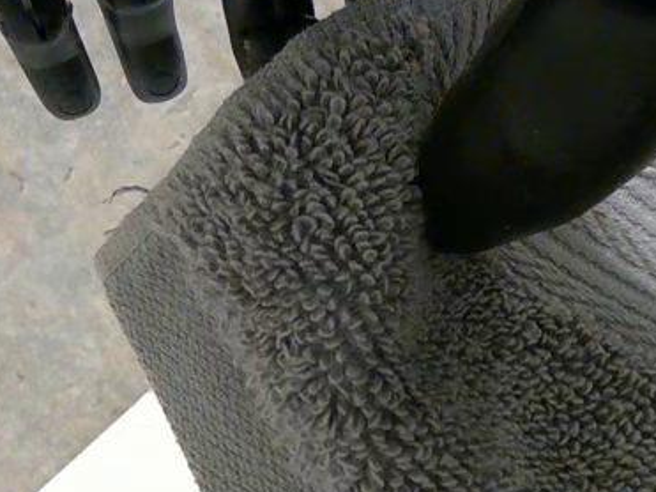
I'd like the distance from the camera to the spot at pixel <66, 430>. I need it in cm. roughly 48.4 cm
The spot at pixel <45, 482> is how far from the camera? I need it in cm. roughly 47.8 cm
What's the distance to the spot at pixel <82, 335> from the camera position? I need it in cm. roughly 49.0 cm
